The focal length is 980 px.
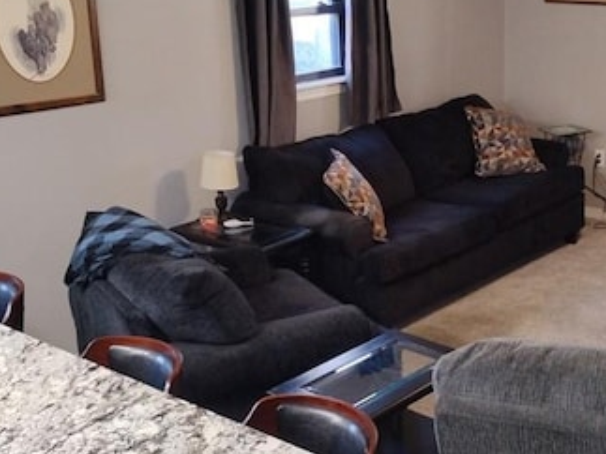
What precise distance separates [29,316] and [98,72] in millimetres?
1195

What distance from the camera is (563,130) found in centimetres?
675

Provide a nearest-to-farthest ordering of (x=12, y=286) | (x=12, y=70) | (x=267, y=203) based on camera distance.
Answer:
(x=12, y=286)
(x=12, y=70)
(x=267, y=203)

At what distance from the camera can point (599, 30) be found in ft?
21.5

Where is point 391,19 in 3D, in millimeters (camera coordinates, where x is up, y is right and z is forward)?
(1319, 564, 6233)

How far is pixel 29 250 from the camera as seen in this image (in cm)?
467

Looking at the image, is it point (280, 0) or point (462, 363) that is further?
point (280, 0)

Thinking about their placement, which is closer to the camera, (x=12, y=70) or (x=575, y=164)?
(x=12, y=70)

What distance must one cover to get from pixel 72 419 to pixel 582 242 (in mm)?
5238

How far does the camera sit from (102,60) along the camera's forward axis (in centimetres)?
478

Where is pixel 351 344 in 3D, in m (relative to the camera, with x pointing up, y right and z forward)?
(-0.48, 0.20, 3.99)

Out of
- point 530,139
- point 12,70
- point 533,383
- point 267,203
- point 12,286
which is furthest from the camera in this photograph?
point 530,139

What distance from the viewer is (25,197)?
4603mm

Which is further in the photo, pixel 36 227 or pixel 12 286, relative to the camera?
pixel 36 227

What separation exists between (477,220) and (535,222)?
0.67 meters

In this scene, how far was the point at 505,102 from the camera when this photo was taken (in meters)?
7.22

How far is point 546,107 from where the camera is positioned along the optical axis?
7.00 meters

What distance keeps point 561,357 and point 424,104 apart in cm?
429

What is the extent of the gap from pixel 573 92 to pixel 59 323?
392 centimetres

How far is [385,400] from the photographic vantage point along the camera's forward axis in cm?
346

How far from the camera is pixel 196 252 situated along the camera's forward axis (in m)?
4.03

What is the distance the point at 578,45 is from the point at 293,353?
12.9 feet

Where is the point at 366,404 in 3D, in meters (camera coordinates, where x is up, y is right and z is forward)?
(-0.63, 0.23, 3.45)
